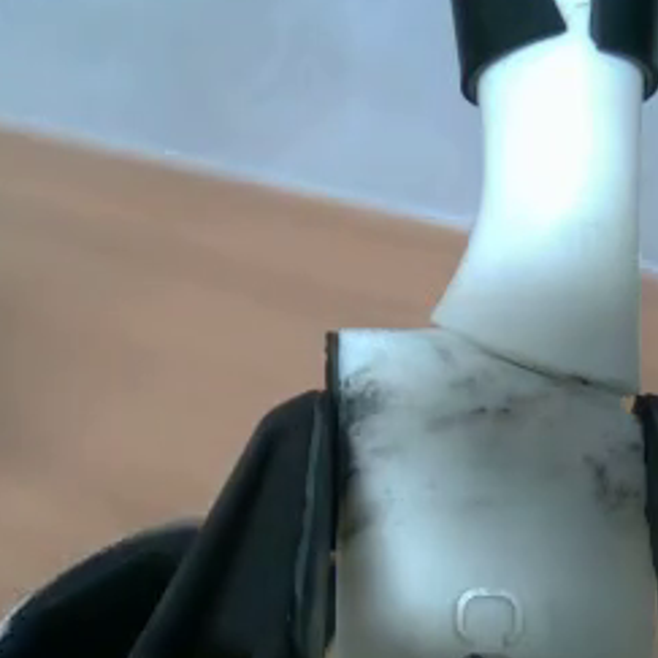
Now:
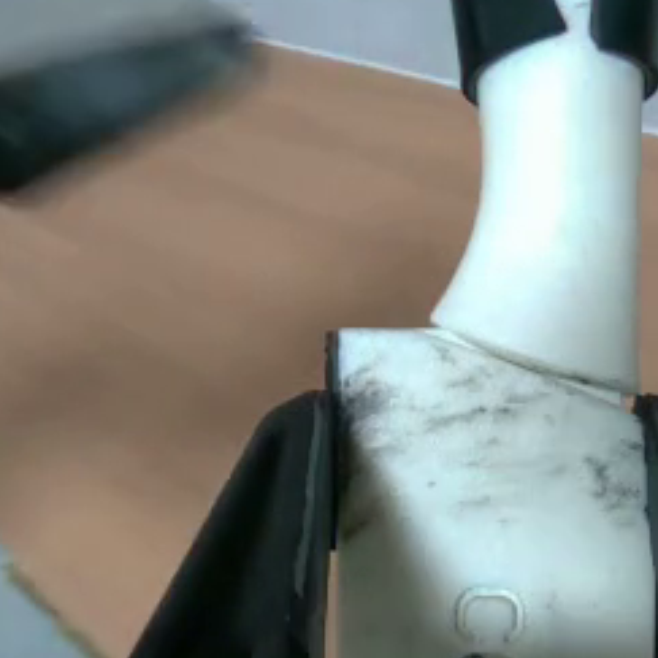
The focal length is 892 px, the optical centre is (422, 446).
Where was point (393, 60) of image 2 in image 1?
[46, 126]
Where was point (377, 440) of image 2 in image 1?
moved
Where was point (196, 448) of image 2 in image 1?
out of view
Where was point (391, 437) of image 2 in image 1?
moved
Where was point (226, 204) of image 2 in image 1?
out of view
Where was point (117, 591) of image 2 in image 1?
out of view
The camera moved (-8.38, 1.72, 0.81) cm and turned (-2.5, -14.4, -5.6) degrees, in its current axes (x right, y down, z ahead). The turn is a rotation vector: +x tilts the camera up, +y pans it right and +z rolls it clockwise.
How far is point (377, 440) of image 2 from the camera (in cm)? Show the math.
Same point in image 1: it moved, so can't triangulate
Estimated depth: about 13.9 cm
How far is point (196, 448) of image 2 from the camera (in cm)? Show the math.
Same point in image 1: out of view, so can't triangulate
Estimated depth: about 66.3 cm
